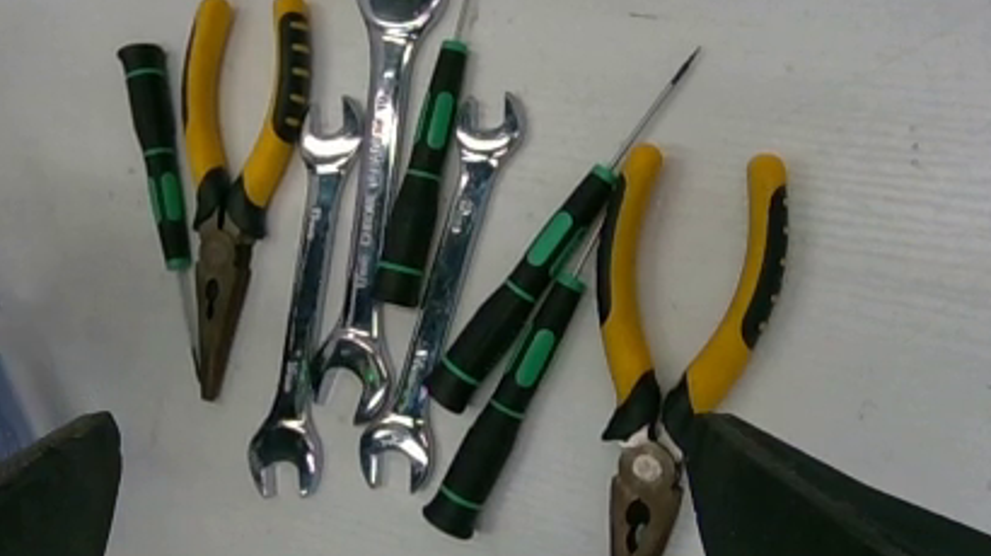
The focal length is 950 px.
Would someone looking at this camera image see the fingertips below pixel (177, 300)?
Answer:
Yes.
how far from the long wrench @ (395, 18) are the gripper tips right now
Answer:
24.7 cm.
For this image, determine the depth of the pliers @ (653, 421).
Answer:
30.4 cm.
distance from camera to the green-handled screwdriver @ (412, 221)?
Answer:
34.5 cm.
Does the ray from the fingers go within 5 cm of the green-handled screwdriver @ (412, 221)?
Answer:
No.
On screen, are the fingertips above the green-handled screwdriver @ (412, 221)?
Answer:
No.
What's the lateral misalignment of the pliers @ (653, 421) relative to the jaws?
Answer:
8.0 cm to the right.
